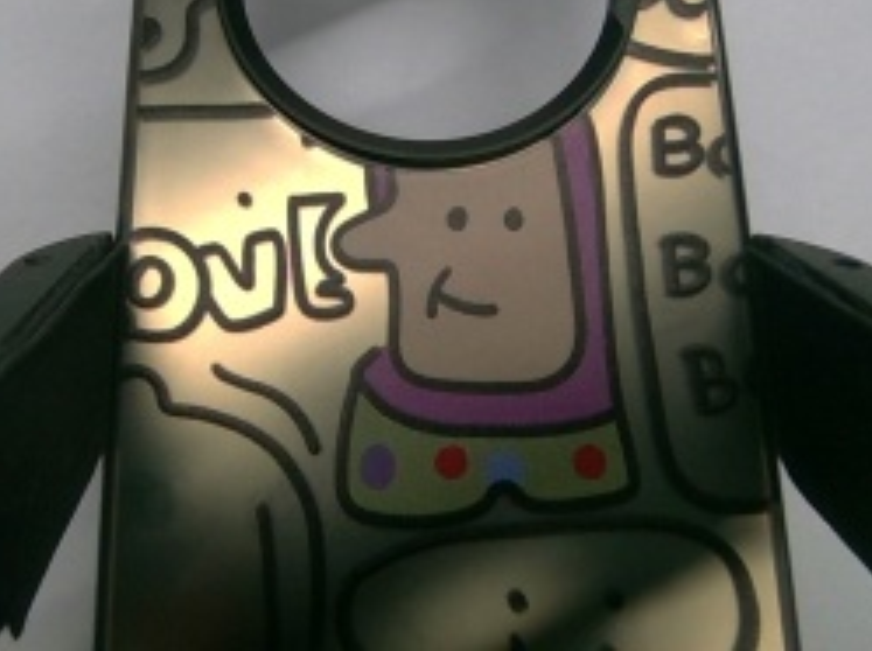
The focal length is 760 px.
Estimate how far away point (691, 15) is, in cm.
9.2
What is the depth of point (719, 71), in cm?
9.1
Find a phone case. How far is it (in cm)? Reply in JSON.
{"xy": [443, 460], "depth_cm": 8.0}
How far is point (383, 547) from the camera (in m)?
0.078
